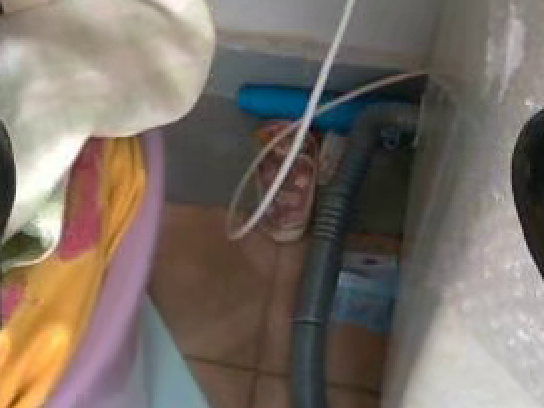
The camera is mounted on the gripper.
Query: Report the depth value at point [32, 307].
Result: Roughly 245 mm
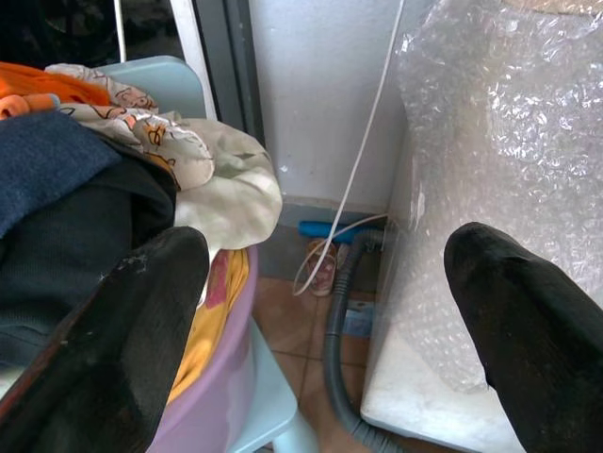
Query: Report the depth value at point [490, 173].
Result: Roughly 220 mm
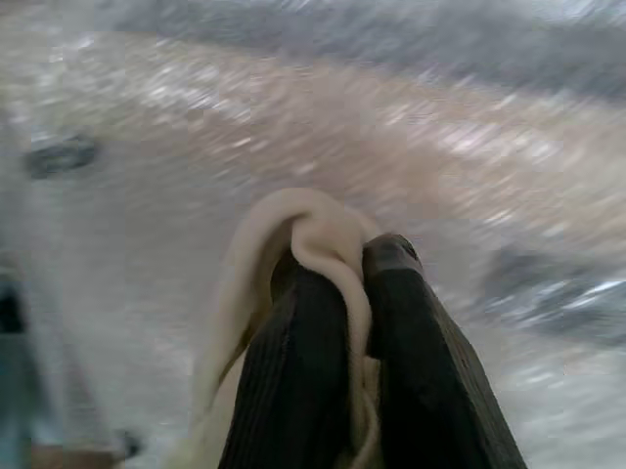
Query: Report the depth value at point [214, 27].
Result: Roughly 177 mm
